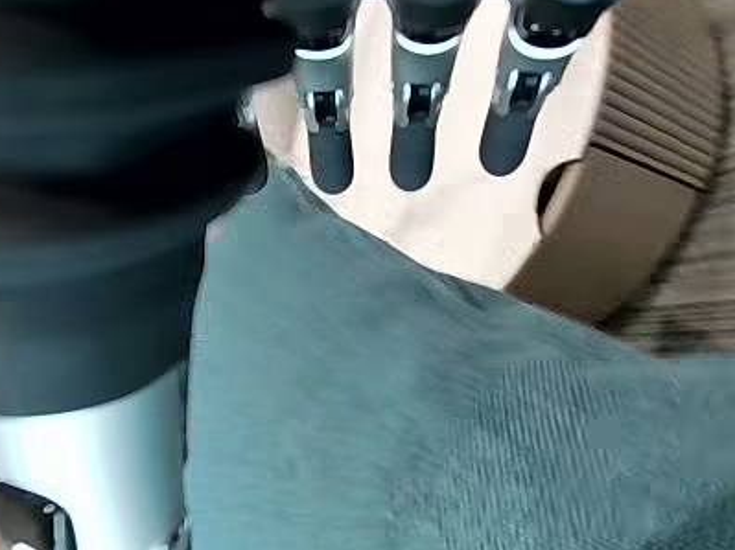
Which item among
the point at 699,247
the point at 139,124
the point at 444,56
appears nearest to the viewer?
the point at 139,124

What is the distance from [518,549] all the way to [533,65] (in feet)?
0.415

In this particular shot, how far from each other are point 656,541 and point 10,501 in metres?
0.146

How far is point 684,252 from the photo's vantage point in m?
0.732

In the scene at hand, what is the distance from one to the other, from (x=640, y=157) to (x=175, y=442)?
0.609m

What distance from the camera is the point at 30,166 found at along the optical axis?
0.046 m

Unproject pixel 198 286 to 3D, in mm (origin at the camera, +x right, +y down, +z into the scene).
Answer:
(-20, 1, 66)

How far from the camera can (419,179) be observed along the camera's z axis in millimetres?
188

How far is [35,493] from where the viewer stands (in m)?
0.075

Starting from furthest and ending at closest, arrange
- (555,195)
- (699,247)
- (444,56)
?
1. (699,247)
2. (555,195)
3. (444,56)

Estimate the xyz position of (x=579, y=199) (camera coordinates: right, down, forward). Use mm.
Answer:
(191, -68, 566)

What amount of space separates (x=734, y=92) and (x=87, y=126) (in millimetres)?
820

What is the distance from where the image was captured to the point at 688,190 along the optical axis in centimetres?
67.9

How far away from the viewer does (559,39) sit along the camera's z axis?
13.8 centimetres

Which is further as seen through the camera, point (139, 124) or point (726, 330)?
point (726, 330)

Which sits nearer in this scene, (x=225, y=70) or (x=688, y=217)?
(x=225, y=70)

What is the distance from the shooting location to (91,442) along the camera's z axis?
75 millimetres

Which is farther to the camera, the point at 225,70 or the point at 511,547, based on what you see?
the point at 511,547

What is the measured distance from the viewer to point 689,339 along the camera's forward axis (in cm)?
71.0

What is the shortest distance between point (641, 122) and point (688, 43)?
0.139 meters

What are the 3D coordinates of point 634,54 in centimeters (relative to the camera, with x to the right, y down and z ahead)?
(24.2, -20.2, 58.1)

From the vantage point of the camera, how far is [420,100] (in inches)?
6.72

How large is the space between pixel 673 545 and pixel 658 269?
0.663 m
